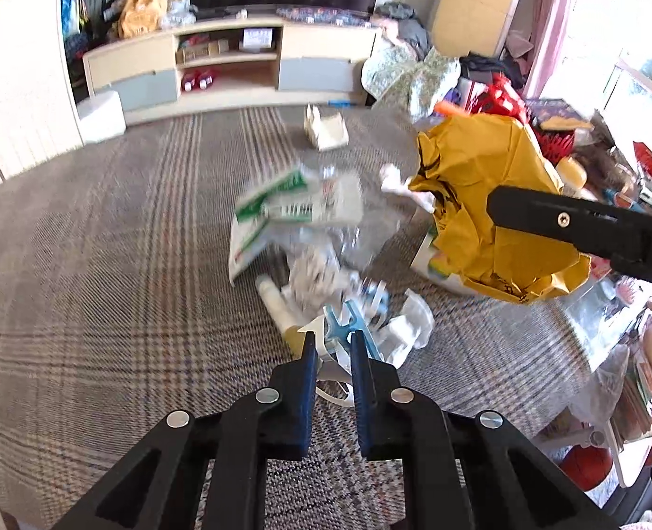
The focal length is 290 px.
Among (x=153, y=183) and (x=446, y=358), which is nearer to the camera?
(x=446, y=358)

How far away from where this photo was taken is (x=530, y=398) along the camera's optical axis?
186 mm

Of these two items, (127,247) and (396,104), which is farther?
(396,104)

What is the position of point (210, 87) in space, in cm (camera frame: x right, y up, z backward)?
(-60.7, 91.6, -121.6)

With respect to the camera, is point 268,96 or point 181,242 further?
point 268,96

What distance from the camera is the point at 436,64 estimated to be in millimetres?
1242

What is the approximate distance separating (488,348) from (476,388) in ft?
0.13

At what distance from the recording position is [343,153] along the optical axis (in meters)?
0.36

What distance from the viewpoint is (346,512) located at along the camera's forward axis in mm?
132

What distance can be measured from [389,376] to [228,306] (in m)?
0.16

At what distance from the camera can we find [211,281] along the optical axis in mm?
222

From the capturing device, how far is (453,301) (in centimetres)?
23.9

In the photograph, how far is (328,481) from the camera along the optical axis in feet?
0.48

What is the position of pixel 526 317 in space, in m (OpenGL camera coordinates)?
(0.200, -0.053, -0.237)

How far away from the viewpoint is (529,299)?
0.424ft

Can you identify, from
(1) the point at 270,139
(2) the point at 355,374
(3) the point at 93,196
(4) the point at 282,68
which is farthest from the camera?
(4) the point at 282,68

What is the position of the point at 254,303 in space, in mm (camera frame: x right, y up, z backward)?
(-54, -29, -216)

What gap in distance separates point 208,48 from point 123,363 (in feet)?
4.92

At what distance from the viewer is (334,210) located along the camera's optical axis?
0.19m

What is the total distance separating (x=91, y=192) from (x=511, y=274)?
1.400 ft

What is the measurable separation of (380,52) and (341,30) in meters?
0.28

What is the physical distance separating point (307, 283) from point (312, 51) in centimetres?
139.6

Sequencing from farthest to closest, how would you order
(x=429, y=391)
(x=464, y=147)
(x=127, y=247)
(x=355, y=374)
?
(x=127, y=247)
(x=429, y=391)
(x=464, y=147)
(x=355, y=374)
